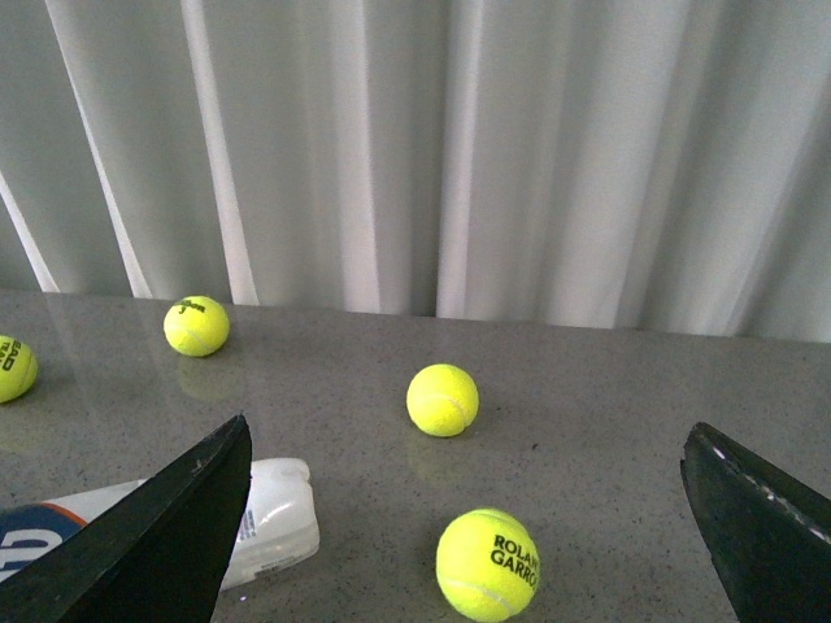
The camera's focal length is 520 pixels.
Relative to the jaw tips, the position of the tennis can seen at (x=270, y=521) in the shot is lower.
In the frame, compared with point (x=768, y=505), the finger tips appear higher.
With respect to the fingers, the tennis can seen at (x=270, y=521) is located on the left.
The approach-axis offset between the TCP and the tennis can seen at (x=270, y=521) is 6.2 inches.
